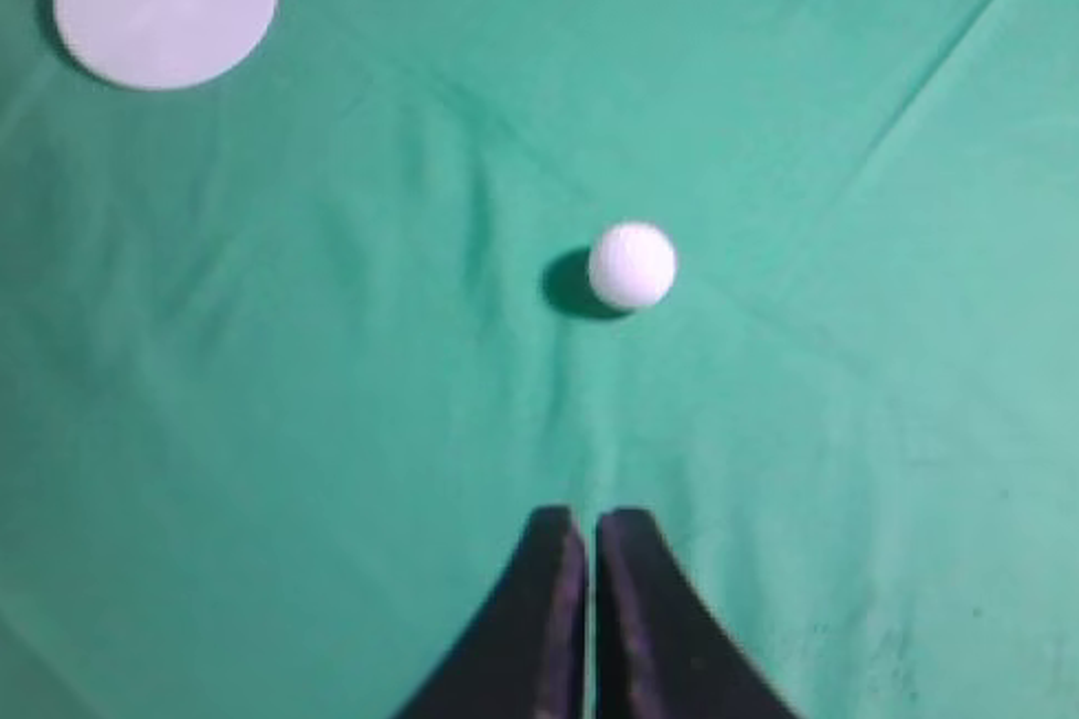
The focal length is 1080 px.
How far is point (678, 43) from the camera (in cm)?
59.6
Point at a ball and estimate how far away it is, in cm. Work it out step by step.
Location: (632, 259)
Opposite edges: (590, 266), (676, 266)
Size in the image = 676 − 590 = 86 px
Actual size ≈ 4.1 cm
Depth = focal length × actual size ÷ size in the image = 1080 × 4.1 ÷ 86 = 51.5 cm
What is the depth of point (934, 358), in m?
0.504
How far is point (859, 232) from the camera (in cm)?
53.6
